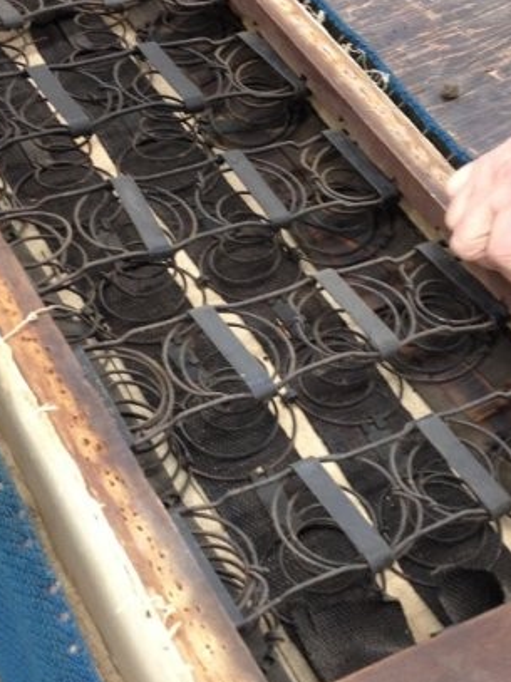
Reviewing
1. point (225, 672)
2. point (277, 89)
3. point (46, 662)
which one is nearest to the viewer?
point (225, 672)

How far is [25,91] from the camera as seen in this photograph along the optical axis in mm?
1218

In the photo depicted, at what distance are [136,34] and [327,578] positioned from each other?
76 centimetres

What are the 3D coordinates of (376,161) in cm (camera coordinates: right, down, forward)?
(12, -18, 109)

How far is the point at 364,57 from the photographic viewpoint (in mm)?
1297

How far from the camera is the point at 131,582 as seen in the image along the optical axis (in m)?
0.72

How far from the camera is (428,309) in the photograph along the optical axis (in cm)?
99

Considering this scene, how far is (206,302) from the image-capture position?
101 cm

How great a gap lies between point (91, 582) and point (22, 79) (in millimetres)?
644

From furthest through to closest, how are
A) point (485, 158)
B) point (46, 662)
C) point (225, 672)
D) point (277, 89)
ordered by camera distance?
point (277, 89) > point (485, 158) > point (46, 662) > point (225, 672)

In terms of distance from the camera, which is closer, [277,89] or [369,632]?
[369,632]

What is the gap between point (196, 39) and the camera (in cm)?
124

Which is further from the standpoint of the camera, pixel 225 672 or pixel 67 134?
pixel 67 134

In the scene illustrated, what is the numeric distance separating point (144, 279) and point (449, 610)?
1.43ft

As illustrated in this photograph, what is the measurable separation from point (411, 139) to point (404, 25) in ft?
1.86

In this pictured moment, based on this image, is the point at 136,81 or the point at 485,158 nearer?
the point at 485,158

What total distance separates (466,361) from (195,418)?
0.85 ft

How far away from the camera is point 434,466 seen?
0.88 metres

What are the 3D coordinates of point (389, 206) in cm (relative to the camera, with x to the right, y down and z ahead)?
(14, -13, 108)

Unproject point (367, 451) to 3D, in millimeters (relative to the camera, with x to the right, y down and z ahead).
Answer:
(93, 92, 864)

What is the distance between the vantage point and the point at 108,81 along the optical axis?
1213mm

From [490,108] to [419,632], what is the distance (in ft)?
2.86

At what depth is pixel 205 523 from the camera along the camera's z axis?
0.84 meters
